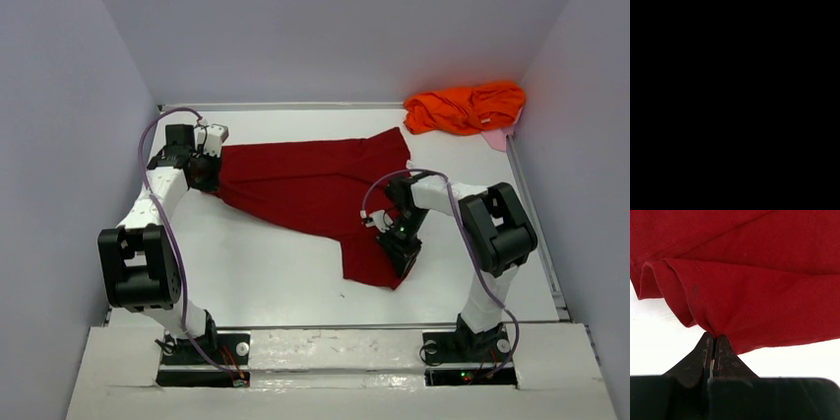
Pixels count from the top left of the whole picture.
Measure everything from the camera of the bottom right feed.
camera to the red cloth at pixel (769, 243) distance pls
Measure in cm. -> 22.8 cm
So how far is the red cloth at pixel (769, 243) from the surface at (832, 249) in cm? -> 6.8 cm
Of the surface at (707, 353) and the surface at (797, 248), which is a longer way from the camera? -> the surface at (797, 248)
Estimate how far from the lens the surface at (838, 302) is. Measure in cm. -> 21.9 cm
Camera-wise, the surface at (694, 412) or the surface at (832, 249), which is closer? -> the surface at (694, 412)
